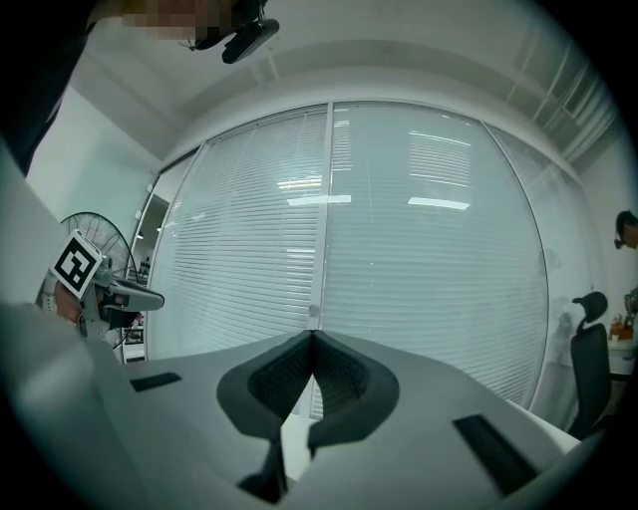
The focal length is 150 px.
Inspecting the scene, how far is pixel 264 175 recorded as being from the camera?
25.78 inches

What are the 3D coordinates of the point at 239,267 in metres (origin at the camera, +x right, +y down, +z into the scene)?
(-0.311, 0.050, 0.551)

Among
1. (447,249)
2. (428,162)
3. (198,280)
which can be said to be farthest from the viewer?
(198,280)

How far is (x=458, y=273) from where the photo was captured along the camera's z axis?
1.246 ft

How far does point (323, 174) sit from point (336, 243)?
0.307 m

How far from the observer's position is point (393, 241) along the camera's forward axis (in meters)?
0.452

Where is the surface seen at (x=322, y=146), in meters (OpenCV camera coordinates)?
(0.017, -0.519, 0.632)

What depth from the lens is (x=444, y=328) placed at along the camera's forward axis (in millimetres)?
352

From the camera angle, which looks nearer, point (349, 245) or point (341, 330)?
point (341, 330)

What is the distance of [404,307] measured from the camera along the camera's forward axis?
1.303 ft

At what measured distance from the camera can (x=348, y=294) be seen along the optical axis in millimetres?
441

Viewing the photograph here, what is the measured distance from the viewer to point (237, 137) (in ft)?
2.742

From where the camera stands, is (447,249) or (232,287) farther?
(232,287)

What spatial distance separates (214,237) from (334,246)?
55.6cm

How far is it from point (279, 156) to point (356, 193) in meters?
0.457

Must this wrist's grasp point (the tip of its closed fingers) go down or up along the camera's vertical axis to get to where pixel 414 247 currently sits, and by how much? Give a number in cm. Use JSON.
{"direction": "up", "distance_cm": 7.6}

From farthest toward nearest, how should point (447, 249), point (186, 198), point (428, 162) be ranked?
point (186, 198), point (428, 162), point (447, 249)

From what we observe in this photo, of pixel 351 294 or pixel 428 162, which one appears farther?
pixel 428 162

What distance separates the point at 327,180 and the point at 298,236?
25.5cm

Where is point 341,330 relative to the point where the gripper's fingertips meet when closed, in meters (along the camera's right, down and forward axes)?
(0.074, 0.172, 0.311)

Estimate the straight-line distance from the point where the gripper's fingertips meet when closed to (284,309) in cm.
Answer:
40.2

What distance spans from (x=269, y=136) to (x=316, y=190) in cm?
57.0

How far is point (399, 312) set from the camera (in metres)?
0.397

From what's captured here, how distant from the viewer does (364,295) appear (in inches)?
16.96

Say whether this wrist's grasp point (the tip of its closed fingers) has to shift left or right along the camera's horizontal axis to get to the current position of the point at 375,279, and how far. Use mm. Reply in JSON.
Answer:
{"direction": "right", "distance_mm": 177}

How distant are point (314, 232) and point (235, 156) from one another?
76.3 centimetres

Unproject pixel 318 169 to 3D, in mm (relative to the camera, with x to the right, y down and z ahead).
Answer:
(-2, -365, 594)
